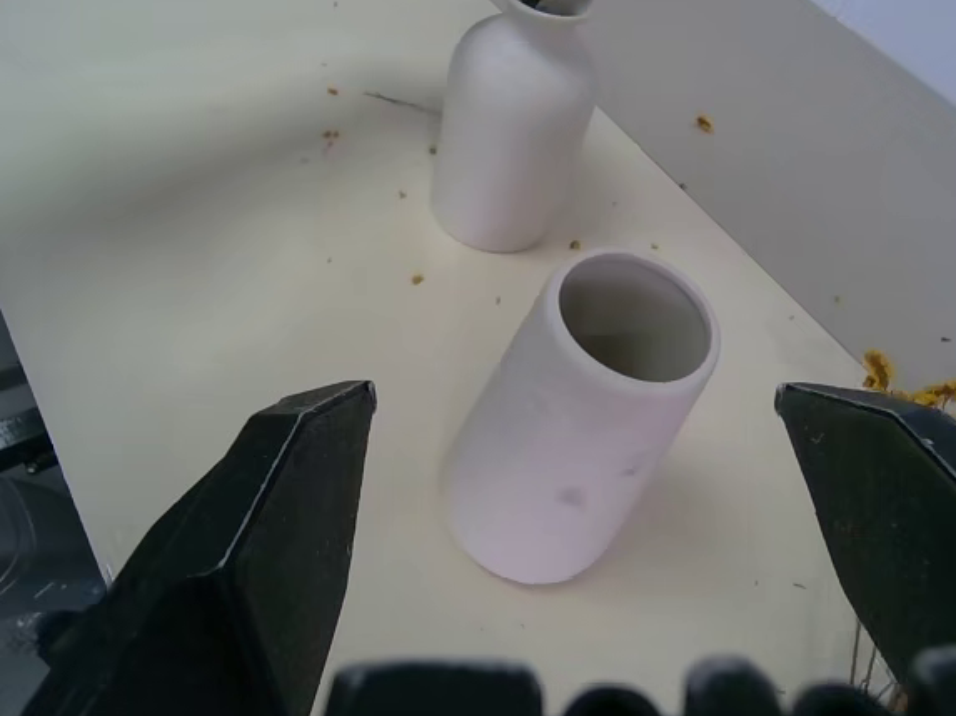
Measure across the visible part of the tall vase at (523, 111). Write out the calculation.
True span ≈ 7.3 cm
Edges: (446, 100), (588, 121)
Apparent span = sqrt((588 - 446)^2 + (121 - 100)^2) = 144 px
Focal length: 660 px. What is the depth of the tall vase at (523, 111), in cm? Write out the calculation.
Distance = focal length * true span / apparent span = 660 * 7.3 / 144 = 33.5 cm
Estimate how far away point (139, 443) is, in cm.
27.3
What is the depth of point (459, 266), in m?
0.379
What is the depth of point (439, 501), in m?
0.289
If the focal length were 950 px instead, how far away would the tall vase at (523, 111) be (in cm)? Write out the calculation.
Distance = focal length * true span / apparent span = 950 * 7.3 / 144 = 48.2 cm
